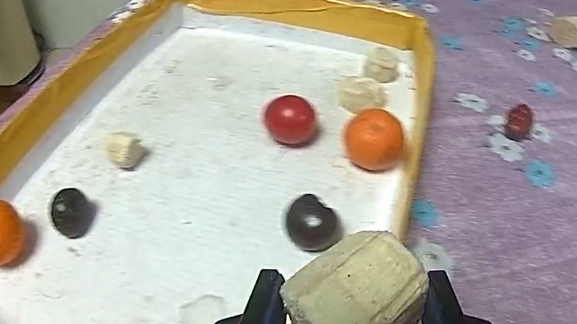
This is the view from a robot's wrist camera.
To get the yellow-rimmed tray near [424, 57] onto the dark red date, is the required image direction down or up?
Down
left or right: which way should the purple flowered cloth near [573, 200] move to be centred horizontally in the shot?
Left
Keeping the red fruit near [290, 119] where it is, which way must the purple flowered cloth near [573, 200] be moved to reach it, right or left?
Left
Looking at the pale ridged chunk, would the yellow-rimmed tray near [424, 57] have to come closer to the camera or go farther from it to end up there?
Closer
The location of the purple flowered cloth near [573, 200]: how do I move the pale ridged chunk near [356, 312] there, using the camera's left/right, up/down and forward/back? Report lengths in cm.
Right by 13.3 cm / up by 1.3 cm / forward by 14.8 cm
